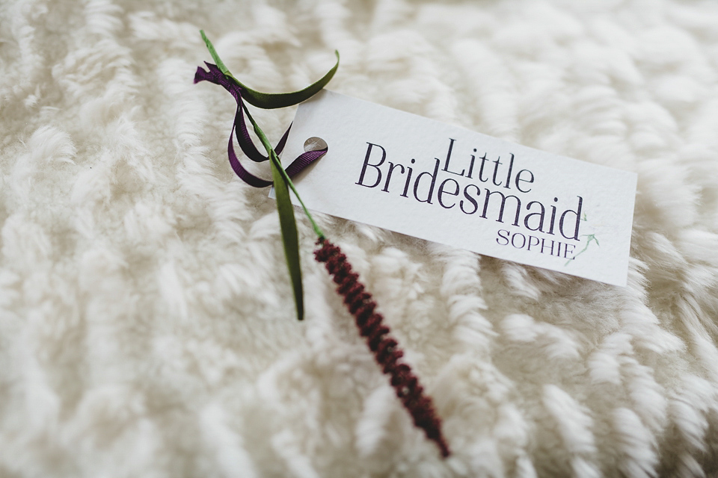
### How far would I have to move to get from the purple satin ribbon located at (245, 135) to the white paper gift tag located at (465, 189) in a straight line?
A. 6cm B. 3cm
A. 6cm

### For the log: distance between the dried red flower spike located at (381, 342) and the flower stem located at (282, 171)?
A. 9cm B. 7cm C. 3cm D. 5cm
D. 5cm

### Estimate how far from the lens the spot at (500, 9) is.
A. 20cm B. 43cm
A. 20cm

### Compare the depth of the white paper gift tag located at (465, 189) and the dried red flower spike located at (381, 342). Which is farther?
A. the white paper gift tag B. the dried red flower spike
A. the white paper gift tag

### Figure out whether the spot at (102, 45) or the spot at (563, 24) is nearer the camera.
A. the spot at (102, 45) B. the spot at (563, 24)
A. the spot at (102, 45)

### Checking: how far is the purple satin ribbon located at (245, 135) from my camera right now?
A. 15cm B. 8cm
A. 15cm

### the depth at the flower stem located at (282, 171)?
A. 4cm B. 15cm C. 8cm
B. 15cm

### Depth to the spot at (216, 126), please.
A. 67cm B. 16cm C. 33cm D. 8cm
B. 16cm

